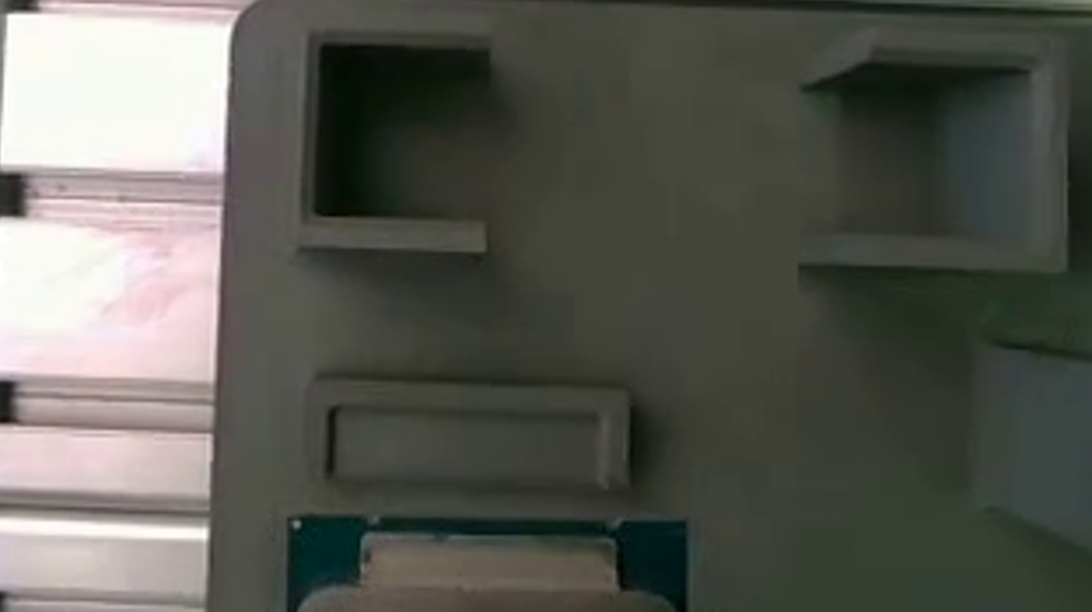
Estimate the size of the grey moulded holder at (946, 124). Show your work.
True size: about 3.9 cm
Edge pixels: (934, 29), (934, 267)
Apparent size = 267 - 29 = 238 px
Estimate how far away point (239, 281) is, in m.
0.261
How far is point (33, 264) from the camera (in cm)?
26.9
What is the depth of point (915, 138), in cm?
26.2
